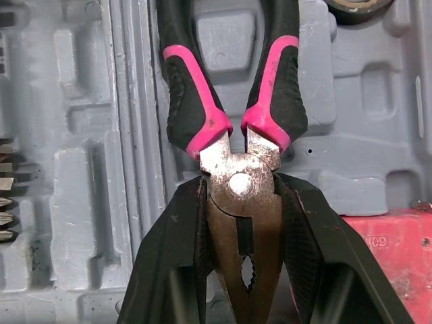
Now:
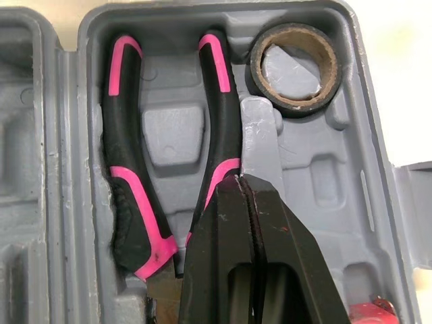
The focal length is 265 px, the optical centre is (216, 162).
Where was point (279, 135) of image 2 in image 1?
[332, 41]
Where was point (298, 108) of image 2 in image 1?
[355, 10]
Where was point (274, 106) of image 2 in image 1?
[329, 10]
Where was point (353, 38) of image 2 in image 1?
out of view
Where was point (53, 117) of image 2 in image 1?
[119, 21]
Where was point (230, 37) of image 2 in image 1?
out of view
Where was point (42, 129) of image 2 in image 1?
[111, 31]
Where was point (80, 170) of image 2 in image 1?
[144, 71]
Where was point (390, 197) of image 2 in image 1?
out of view
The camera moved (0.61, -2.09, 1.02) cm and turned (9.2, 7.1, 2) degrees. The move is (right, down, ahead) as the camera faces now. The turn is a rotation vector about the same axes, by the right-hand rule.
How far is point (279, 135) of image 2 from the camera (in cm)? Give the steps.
In image 1: (332, 41)
Lens distortion: small
Without the rotation = (332, 41) rotated by (-9.2, -7.1, -2) degrees = (286, 90)
Parallax in y = 90 - 135 = -45 px
Pixels from centre = 90 - 162 = -72 px
Depth = (focal length × move down - pixels from centre × move ahead) / parallax = (265 × (-2.09) - (-72) × 1.02) / (-45) = (-553.85 - (-73.44)) / (-45) = -480.41 / (-45) = 10.7 cm
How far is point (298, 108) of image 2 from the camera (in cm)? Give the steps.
In image 1: (355, 10)
Lens distortion: small
Without the rotation = (355, 10) rotated by (-9.2, -7.1, -2) degrees = (303, 65)
Parallax in y = 65 - 108 = -43 px
Pixels from centre = 65 - 162 = -97 px
Depth = (focal length × move down - pixels from centre × move ahead) / parallax = (265 × (-2.09) - (-97) × 1.02) / (-43) = (-553.85 - (-98.94)) / (-43) = -454.91 / (-43) = 10.6 cm
